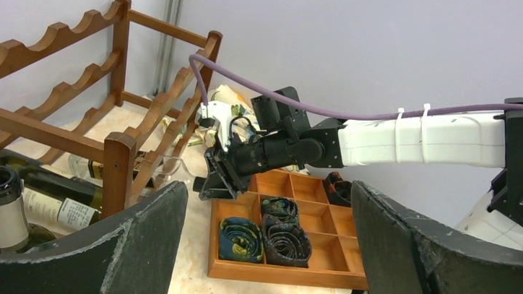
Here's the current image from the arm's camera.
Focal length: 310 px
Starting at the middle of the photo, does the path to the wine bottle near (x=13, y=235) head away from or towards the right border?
away from

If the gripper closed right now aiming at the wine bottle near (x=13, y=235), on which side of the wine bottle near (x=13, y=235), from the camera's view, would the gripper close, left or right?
right

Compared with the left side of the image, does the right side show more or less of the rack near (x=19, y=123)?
less

